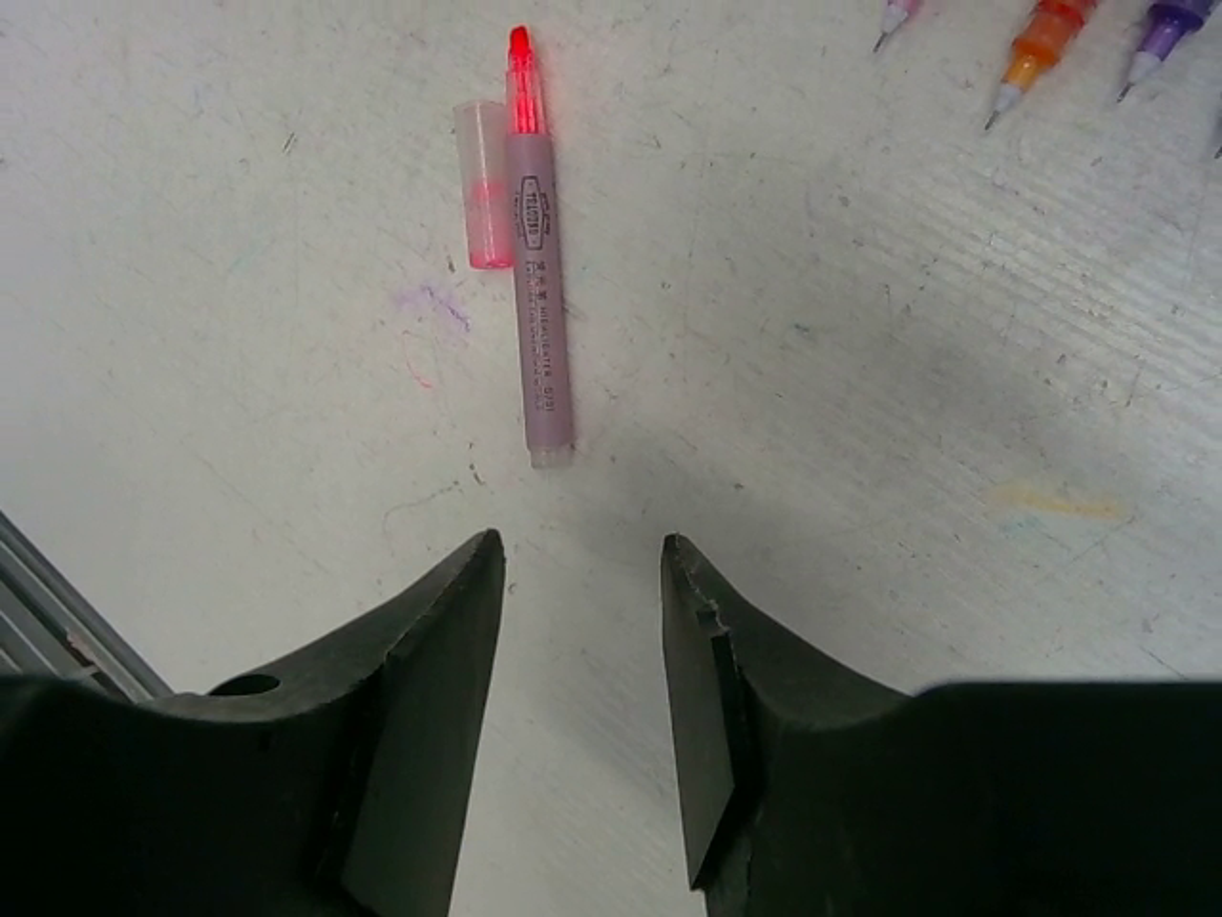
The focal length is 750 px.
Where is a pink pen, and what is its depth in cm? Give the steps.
Position in the image: (539, 287)
Opposite edges: (513, 247), (560, 243)
Apparent span = sqrt((560 - 513)^2 + (247 - 243)^2) = 47 px
True span: about 1.2 cm
Distance from the camera = focal length * true span / apparent span = 750 * 1.2 / 47 = 19.1 cm
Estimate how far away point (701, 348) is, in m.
0.18
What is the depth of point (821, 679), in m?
0.08
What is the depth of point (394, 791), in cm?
7.8
